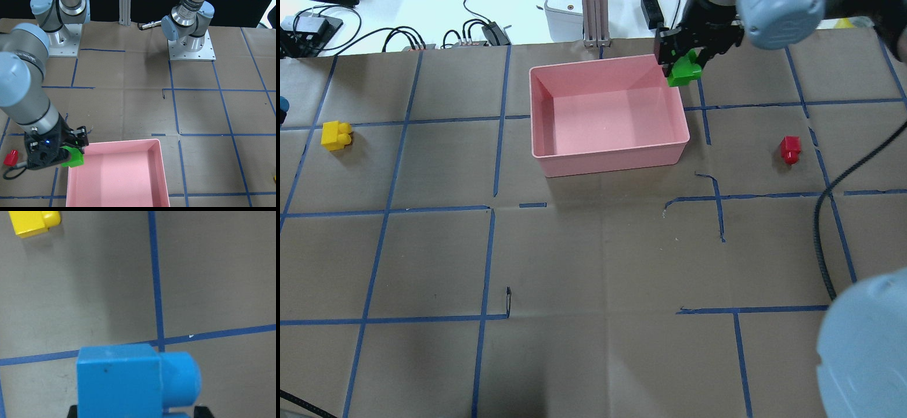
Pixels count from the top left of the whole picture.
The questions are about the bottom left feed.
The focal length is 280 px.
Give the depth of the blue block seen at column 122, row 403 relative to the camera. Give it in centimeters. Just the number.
12.0
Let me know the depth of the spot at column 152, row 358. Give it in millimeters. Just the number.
121
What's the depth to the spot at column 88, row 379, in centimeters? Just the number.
11.8
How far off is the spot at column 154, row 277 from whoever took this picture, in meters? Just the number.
0.406
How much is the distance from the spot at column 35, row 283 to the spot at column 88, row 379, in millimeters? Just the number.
297
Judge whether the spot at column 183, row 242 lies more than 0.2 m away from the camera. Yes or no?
yes
